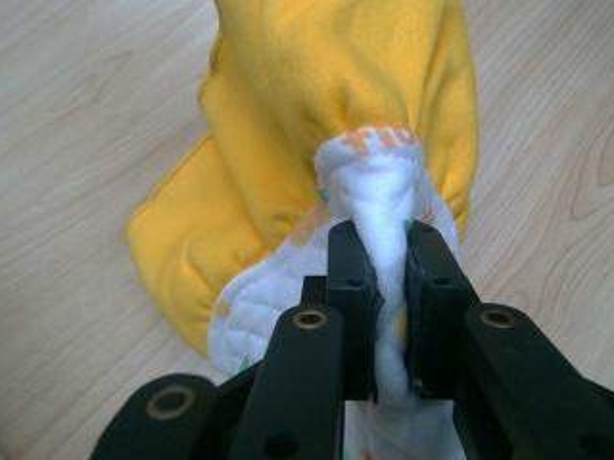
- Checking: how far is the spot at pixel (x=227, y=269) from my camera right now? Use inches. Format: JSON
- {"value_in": 6.1}
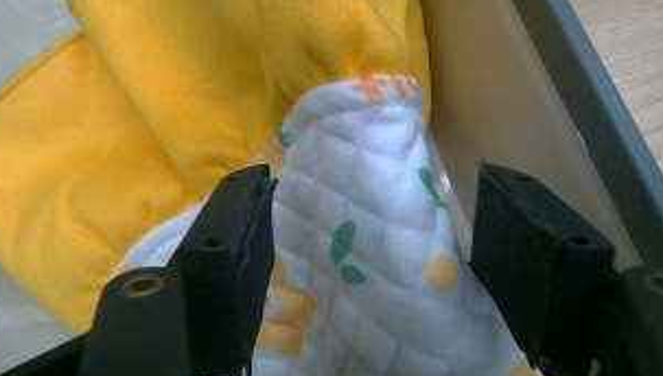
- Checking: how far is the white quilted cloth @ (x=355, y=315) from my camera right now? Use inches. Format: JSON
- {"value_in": 4.1}
